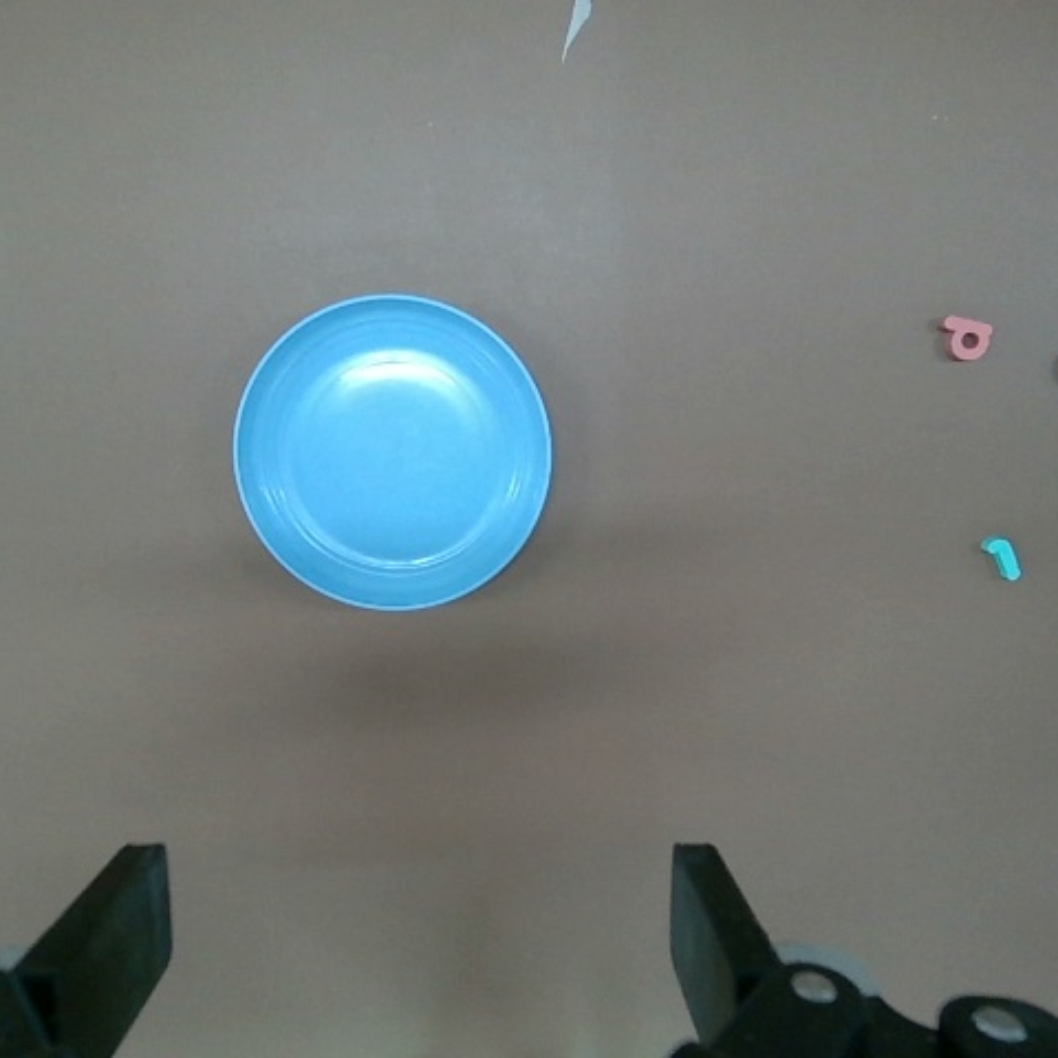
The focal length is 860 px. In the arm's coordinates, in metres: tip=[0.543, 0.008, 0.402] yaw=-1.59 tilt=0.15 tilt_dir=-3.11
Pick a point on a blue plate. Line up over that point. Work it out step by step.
Blue plate: pixel (393, 446)
Spot straight below the gripper: (454, 491)
Gap right in the picture ≈ -0.039 m
Gap up in the picture ≈ 0.030 m
Picture right, in the arm's axes = (cos(yaw), sin(yaw)) = (cos(-1.59), sin(-1.59)) = (-0.019, -1.000)
Picture up, in the arm's axes = (-sin(yaw), cos(yaw)) = (1.000, -0.019)
Move = gap right × picture right + gap up × picture up = -0.039 × (-0.019, -1.000) + 0.030 × (1.000, -0.019) = (0.031, 0.038) m
Goal = tip + move = (0.543, 0.008) + (0.031, 0.038) = (0.574, 0.046) m
Length of the move = √(0.031² + 0.038²) = 0.049 m
Lined up to begin with (within 0.02 m)? 0.049 ≥ 0.02, so no
